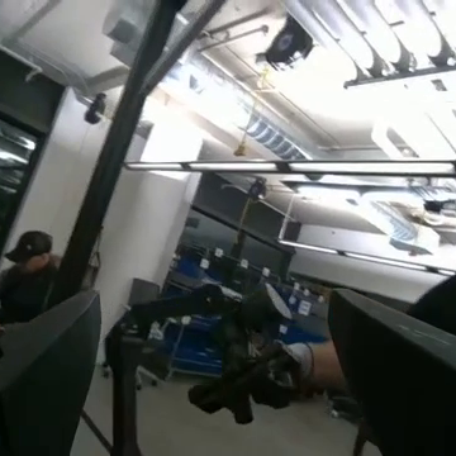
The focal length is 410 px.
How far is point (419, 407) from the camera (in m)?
0.073
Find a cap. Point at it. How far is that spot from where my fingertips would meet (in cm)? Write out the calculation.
Where the fingertips would meet: pixel (221, 303), depth ≈ 11.0 cm
Cap: pixel (33, 245), depth ≈ 246.7 cm
Ahead = object depth - fingertip depth = 246.7 - 11.0 = 235.7 cm
Right of the fingertips ≈ -91.5 cm
Down from the fingertips ≈ 6.0 cm
Straight-line distance = √(ahead² + right² + down²) = √(235.7² + (-91.5)² + 6.0²) = 252.9 cm
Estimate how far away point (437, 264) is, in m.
4.686
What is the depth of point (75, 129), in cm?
507.4
